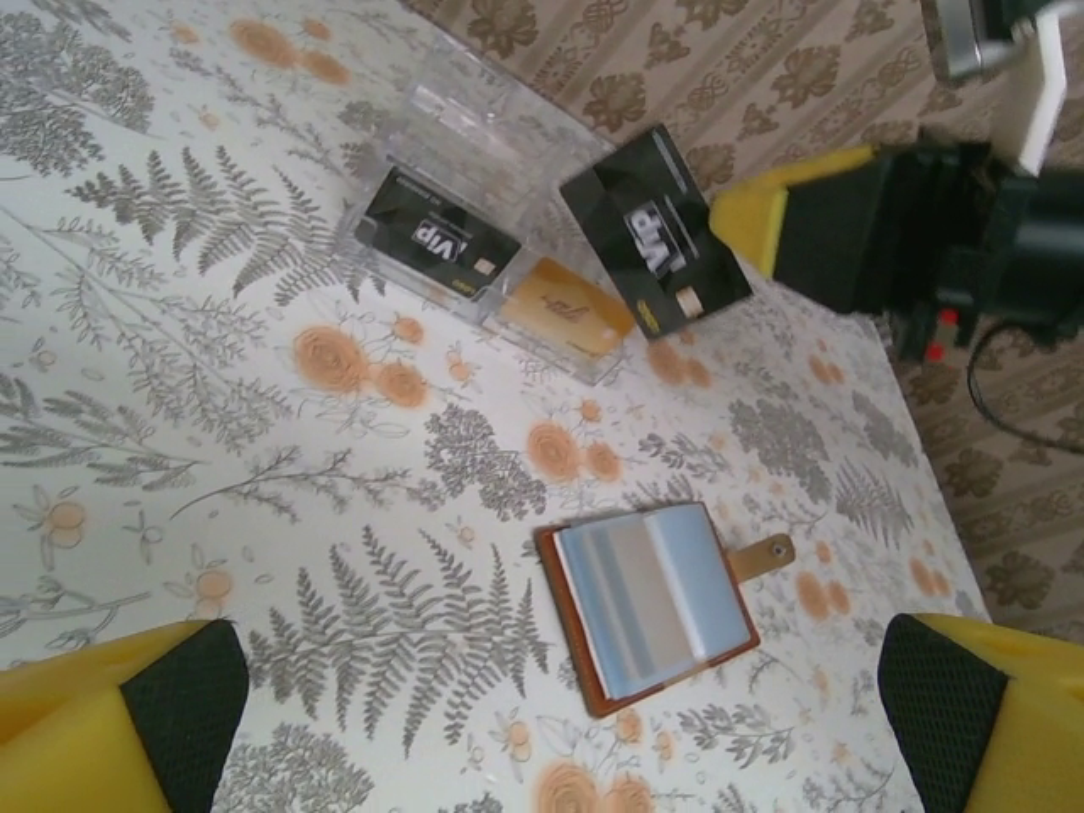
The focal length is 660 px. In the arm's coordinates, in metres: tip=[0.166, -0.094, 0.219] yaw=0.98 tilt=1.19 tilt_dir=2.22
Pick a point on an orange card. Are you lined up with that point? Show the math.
Orange card: at (568, 309)
Going straight down, the gripper lands at: (187, 785)
Gap right in the image ≈ 0.148 m
Gap up in the image ≈ 0.282 m
Image right, in the arm's axes = (cos(yaw), sin(yaw)) = (cos(0.98), sin(0.98)) = (0.557, 0.830)
Image up, in the arm's axes = (-sin(yaw), cos(yaw)) = (-0.830, 0.557)
Move = gap right * image right + gap up * image up = 0.148 * (0.557, 0.830) + 0.282 * (-0.830, 0.557) = (-0.152, 0.280) m
New position = tip + move = (0.166, -0.094) + (-0.152, 0.280) = (0.014, 0.186) m
Length of the move = sqrt((-0.152)^2 + 0.280^2) = 0.319 m
Lined up (within 0.02 m)? 0.319 >= 0.02, so no
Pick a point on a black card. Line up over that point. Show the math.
Black card: at (658, 229)
Going straight down, the gripper lands at: (187, 785)
Gap right in the image ≈ 0.092 m
Gap up in the image ≈ 0.199 m
Image right, in the arm's axes = (cos(yaw), sin(yaw)) = (cos(0.98), sin(0.98)) = (0.557, 0.830)
Image up, in the arm's axes = (-sin(yaw), cos(yaw)) = (-0.830, 0.557)
Move = gap right * image right + gap up * image up = 0.092 * (0.557, 0.830) + 0.199 * (-0.830, 0.557) = (-0.114, 0.187) m
New position = tip + move = (0.166, -0.094) + (-0.114, 0.187) = (0.052, 0.093) m
Length of the move = sqrt((-0.114)^2 + 0.187^2) = 0.219 m
Lined up already (within 0.02 m)? 0.219 >= 0.02, so no
